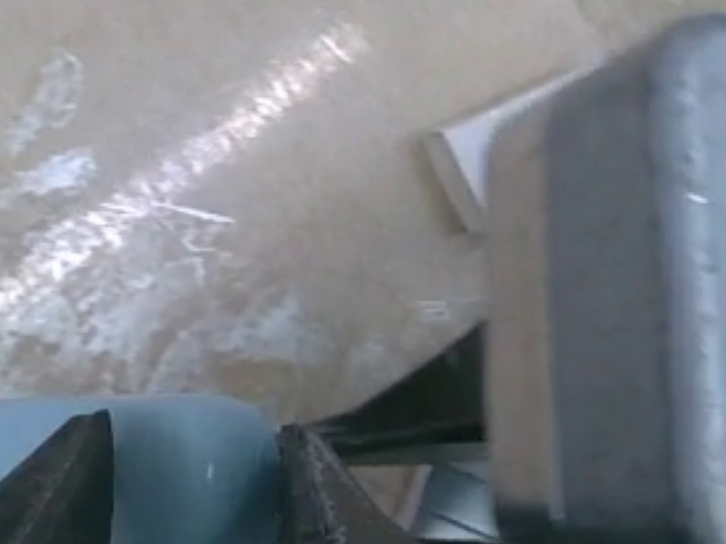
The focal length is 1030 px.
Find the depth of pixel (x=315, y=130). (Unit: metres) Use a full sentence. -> Seen from the camera, pixel (x=315, y=130) lies at a depth of 0.293 metres.
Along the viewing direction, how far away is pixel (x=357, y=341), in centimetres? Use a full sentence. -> The distance between the lens and pixel (x=357, y=341) is 28.9 centimetres.
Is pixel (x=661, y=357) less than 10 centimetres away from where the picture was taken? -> yes
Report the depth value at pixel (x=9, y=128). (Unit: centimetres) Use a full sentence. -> In camera coordinates, pixel (x=9, y=128) has a depth of 26.8 centimetres.
